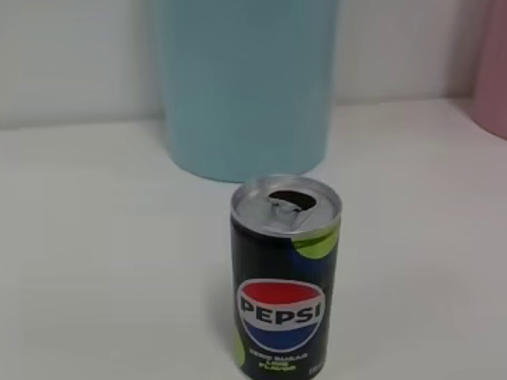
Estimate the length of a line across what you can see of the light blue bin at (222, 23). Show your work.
True span: about 14.0 cm
Opposite edges: (155, 23), (335, 23)
Span in pixels = 335 - 155 = 180 px
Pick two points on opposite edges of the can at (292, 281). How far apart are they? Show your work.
True span: about 4.8 cm
Opposite edges: (234, 281), (333, 281)
Span in pixels = 333 - 234 = 99 px
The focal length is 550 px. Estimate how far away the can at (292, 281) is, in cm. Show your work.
Distance = focal length * true span / span in pixels = 550 * 4.8 / 99 = 26.7 cm
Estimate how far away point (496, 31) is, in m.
0.525
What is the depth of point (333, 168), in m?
0.501
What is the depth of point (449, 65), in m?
0.606
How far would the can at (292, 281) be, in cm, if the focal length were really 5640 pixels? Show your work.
Distance = focal length * true span / span in pixels = 5640 * 4.8 / 99 = 273.5 cm
